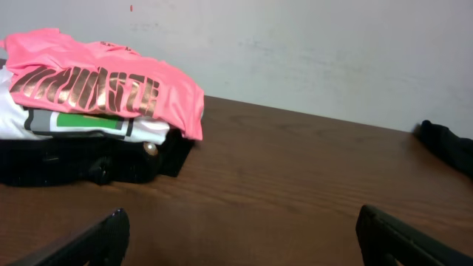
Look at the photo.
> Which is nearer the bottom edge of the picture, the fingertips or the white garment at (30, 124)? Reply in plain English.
The fingertips are nearer the bottom of the picture than the white garment at (30, 124).
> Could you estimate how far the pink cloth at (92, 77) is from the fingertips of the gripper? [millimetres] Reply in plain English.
Right now, the pink cloth at (92, 77) is 288 millimetres from the gripper tips.
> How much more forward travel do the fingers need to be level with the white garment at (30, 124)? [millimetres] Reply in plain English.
The axial distance from the jaws to the white garment at (30, 124) is 170 millimetres.
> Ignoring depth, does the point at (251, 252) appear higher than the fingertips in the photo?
No.
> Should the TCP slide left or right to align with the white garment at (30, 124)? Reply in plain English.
To center on the white garment at (30, 124), the arm must translate left.
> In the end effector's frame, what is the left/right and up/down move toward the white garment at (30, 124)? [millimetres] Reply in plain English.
The in-plane displacement from the gripper axis to the white garment at (30, 124) amounts to 230 millimetres left and 35 millimetres down.
